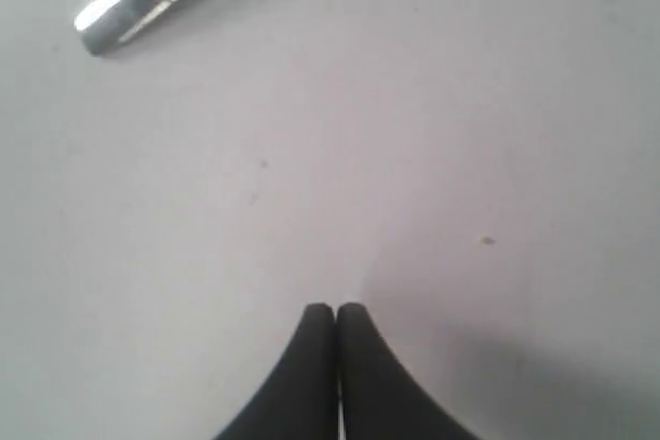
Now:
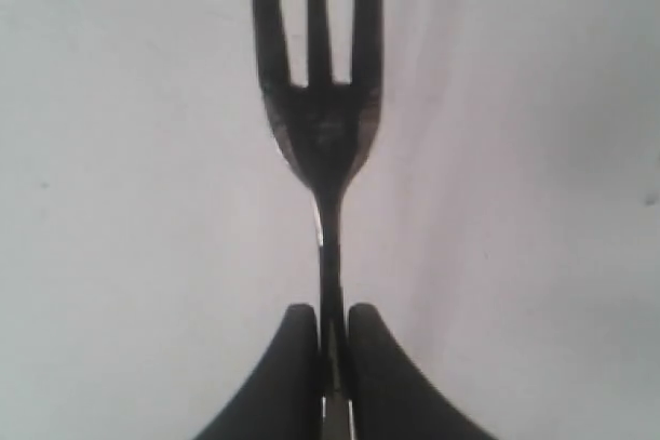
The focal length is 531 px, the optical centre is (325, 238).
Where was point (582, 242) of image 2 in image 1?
out of view
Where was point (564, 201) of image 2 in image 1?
out of view
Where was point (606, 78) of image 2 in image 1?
out of view
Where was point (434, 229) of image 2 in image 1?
out of view
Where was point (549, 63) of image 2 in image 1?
out of view
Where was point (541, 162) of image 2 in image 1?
out of view
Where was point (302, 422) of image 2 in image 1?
on the gripper
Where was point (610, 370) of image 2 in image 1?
out of view
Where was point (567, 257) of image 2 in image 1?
out of view
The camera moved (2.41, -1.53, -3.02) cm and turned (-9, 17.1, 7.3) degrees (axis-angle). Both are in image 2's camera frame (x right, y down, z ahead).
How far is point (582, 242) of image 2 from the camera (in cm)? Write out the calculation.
Match in image 1: out of view, so can't triangulate
Depth ~ 16.1 cm
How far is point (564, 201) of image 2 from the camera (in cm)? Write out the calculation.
Match in image 1: out of view, so can't triangulate
Depth ~ 15.6 cm
